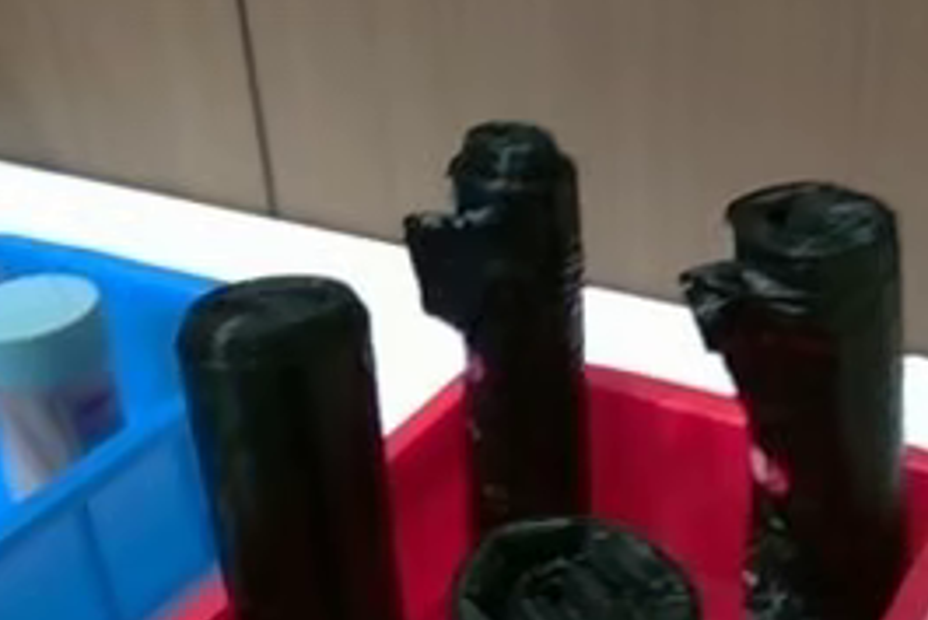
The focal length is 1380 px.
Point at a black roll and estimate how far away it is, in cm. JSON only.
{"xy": [278, 355], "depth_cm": 30.8}
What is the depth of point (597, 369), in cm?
47.2
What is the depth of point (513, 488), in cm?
44.8
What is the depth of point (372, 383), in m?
0.33
